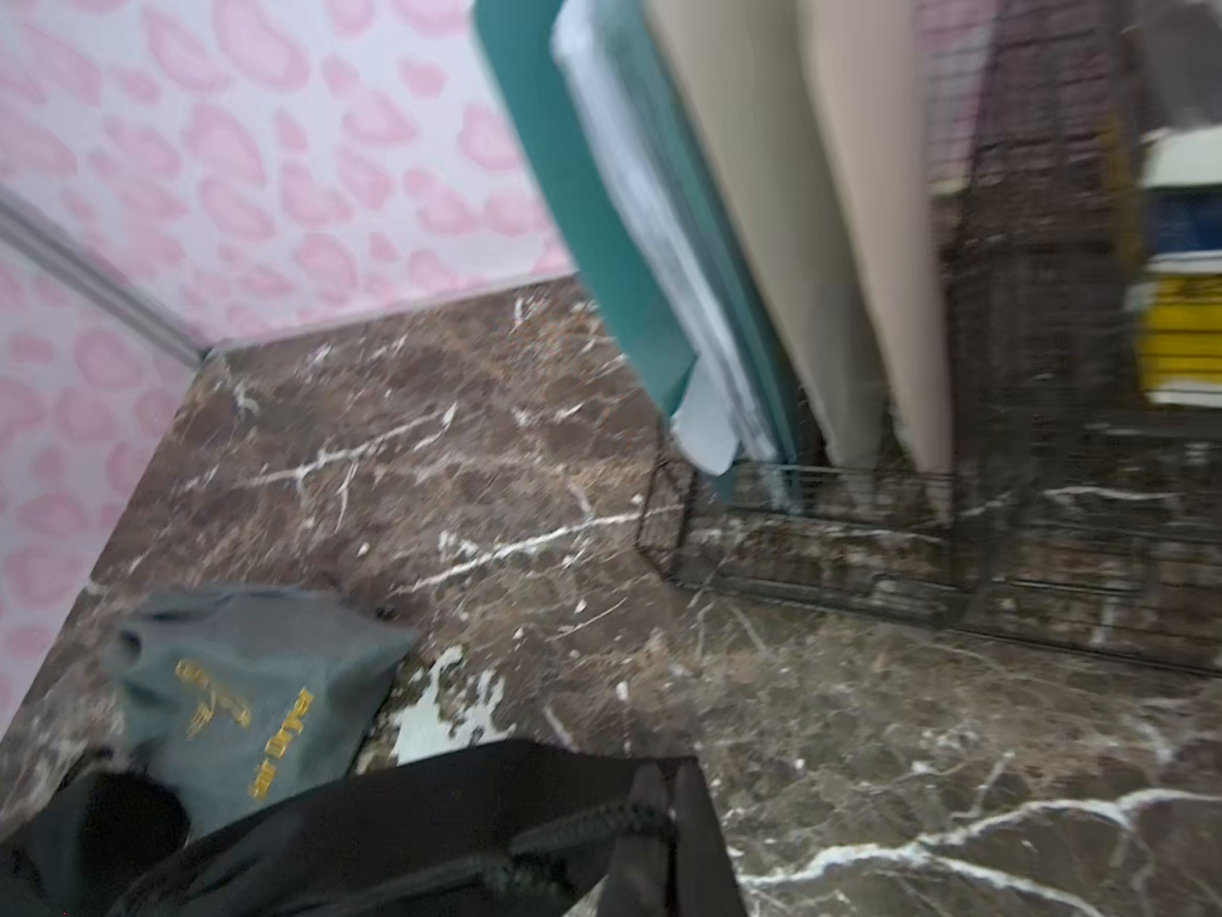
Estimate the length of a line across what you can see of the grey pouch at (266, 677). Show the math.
Actual span ≈ 22.5 cm
Endpoints: (124, 737), (391, 625)
Span in the image = √((391 − 124)² + (737 − 625)²) = 290 px
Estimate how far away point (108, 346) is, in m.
0.679
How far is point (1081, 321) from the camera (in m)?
0.397
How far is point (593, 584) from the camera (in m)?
0.416
